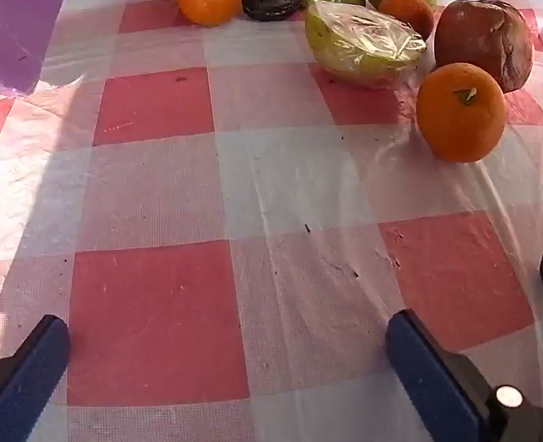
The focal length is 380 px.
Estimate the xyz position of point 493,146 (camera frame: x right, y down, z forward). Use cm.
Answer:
(10.9, -3.5, 16.1)

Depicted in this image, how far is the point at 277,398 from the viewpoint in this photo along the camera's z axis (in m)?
0.112

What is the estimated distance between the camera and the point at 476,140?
157 mm

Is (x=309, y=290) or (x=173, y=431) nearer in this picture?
(x=173, y=431)

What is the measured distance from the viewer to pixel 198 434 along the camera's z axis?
0.104 meters

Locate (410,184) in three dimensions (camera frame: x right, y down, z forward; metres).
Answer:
(0.063, -0.016, 0.165)

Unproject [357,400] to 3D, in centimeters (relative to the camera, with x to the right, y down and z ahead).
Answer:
(2.9, 5.8, 11.3)

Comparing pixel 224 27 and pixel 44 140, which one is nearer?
pixel 44 140

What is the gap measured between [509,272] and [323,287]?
0.281 feet

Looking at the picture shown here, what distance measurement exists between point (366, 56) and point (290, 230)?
0.308ft

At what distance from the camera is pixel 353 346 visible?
0.123m

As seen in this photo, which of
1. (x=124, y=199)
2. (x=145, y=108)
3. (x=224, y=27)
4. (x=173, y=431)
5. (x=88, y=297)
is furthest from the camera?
(x=224, y=27)

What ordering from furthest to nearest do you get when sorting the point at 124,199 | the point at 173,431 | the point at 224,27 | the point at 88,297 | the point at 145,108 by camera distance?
the point at 224,27 → the point at 145,108 → the point at 124,199 → the point at 88,297 → the point at 173,431

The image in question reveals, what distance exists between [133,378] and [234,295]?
4.5cm

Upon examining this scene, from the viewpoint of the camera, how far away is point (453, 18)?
7.39 inches

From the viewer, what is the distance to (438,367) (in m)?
0.085

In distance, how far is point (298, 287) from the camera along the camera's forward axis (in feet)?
0.442

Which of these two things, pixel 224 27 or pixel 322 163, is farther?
pixel 224 27

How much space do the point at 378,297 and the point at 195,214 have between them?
0.077 metres

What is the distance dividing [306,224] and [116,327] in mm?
81

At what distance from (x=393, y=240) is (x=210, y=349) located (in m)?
0.082

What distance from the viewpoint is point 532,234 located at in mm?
154

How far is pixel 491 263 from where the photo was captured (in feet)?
0.473
